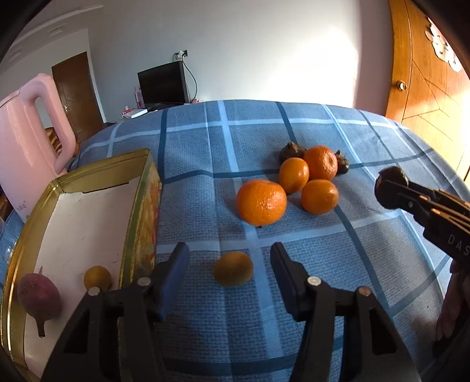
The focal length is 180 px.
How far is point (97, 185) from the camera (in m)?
0.21
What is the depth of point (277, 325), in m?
0.10
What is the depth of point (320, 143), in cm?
26.0
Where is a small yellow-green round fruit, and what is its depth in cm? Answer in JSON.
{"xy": [234, 268], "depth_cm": 11.9}
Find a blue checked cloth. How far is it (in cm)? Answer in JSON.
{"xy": [237, 334], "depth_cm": 9.9}
